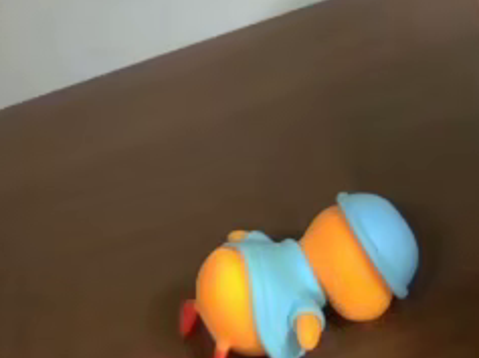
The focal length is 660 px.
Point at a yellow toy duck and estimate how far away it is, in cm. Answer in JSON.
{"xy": [267, 282], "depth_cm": 28.5}
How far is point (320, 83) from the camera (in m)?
0.499
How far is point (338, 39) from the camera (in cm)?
55.3
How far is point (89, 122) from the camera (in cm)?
55.5
